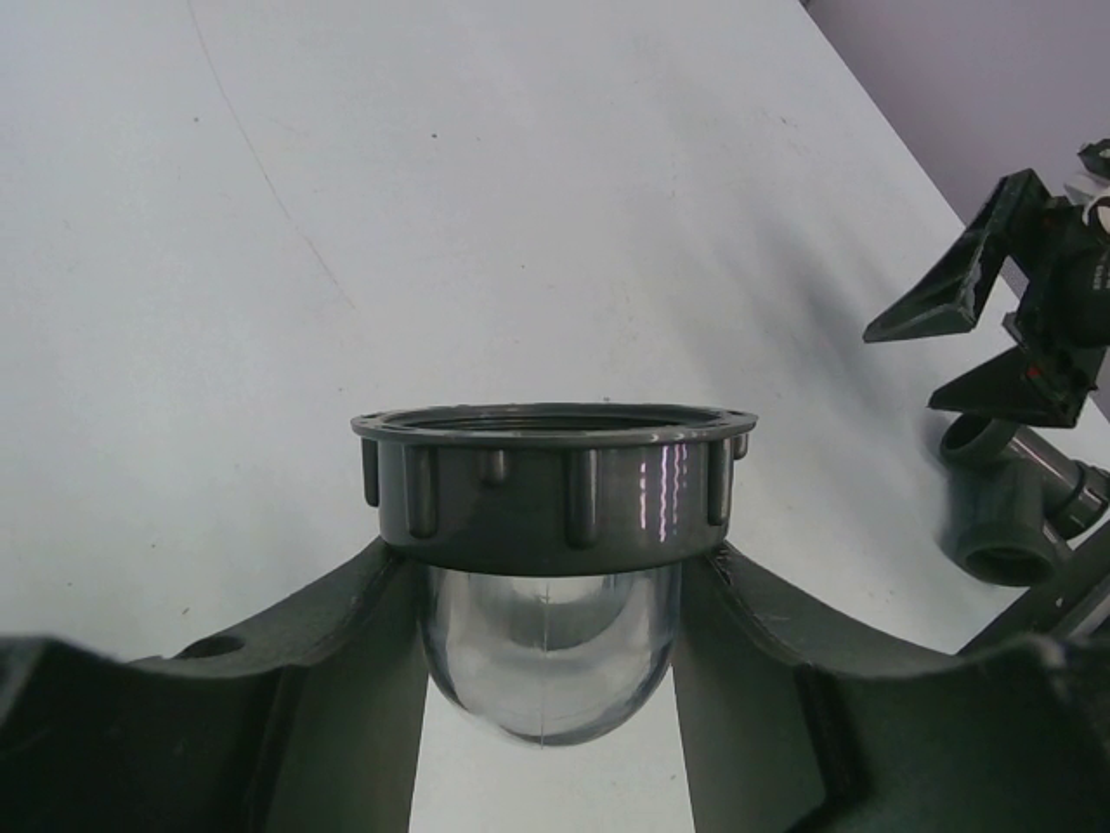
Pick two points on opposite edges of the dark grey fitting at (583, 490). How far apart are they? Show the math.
Real size ≈ 6.2 cm
Edge pixels: (366, 490), (731, 490)
Size in pixels = 731 − 366 = 365 px
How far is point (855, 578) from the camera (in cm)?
44.6
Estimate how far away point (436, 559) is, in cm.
10.5
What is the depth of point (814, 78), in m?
0.718
